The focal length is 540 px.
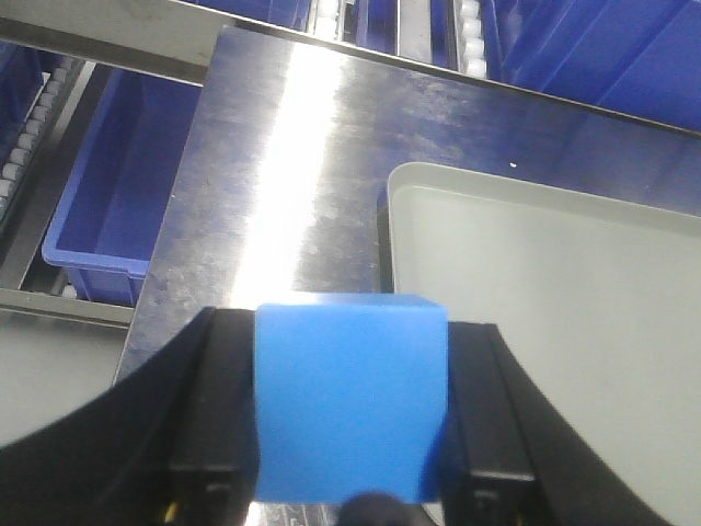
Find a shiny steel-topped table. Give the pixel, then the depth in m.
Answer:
(297, 176), 0.379 m

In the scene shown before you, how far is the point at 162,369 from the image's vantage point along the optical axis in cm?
9.2

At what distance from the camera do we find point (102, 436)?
7.2 cm

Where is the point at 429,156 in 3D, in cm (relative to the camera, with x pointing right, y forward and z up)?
(7.4, 43.0, 6.7)

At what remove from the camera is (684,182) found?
500mm

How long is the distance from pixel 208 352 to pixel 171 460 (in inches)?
1.10

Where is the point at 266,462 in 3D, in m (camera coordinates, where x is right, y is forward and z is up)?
(-0.012, 0.096, -0.039)

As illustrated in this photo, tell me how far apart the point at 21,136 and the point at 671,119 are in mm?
1072

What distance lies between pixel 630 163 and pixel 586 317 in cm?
20.9

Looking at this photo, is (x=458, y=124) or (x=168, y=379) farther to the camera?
(x=458, y=124)

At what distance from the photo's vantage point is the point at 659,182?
0.49 m

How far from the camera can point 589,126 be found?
1.687 ft

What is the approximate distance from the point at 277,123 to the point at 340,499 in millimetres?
343

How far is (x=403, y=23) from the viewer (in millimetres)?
553

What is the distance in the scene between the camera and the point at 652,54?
50.6 centimetres

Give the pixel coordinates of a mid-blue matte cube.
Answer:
(351, 411)

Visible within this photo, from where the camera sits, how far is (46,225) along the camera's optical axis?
0.97 m

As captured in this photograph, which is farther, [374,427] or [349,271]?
[349,271]

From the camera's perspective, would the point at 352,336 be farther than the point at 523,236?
No
